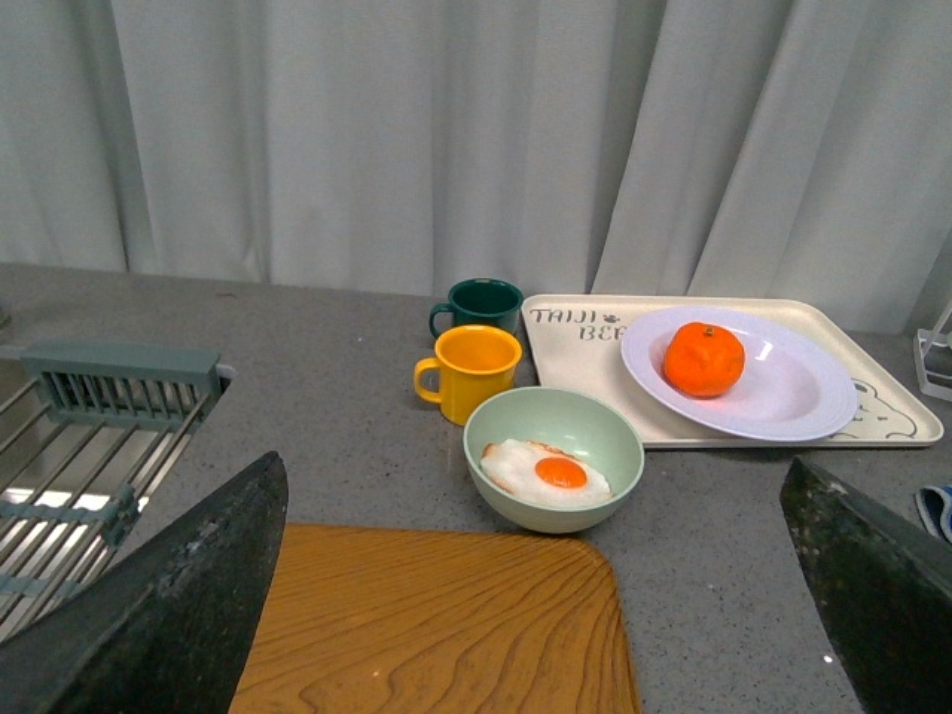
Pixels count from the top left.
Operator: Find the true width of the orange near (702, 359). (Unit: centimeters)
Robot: About 7 cm.
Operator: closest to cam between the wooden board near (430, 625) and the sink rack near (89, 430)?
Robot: The wooden board.
